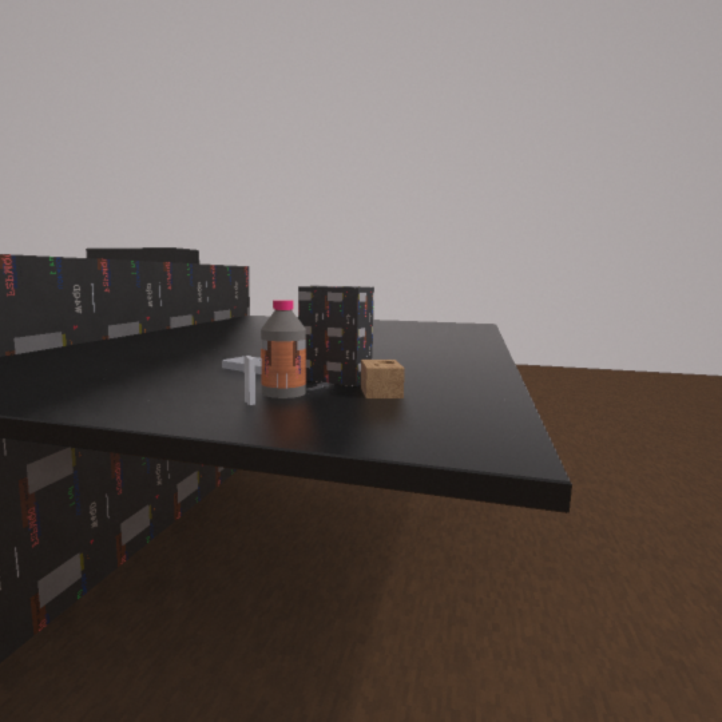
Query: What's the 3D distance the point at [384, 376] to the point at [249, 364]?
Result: 19.7 centimeters
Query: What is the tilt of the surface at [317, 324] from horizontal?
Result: 90°
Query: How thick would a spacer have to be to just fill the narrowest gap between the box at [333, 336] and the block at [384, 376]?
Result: 0.7 centimeters
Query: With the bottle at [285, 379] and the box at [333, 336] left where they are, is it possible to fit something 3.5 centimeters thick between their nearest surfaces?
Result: yep
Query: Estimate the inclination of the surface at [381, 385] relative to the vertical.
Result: 0°
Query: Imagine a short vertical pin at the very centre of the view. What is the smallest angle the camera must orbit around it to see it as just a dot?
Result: 80°
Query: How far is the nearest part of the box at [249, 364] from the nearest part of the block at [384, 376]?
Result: 16.3 centimeters
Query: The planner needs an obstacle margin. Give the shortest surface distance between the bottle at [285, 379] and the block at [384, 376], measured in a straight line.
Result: 8.9 centimeters
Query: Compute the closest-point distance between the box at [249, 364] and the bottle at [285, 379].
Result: 3.6 centimeters
